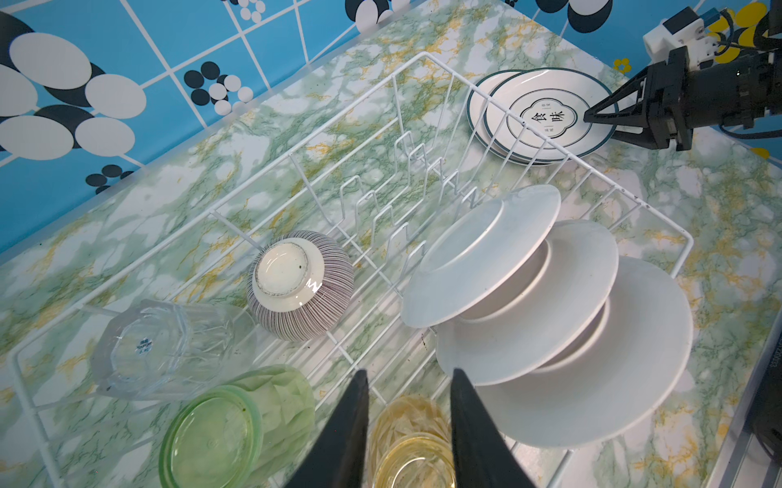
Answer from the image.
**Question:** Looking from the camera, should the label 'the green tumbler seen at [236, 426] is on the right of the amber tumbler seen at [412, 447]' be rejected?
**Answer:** yes

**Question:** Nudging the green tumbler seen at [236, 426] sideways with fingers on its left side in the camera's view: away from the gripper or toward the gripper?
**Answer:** toward the gripper

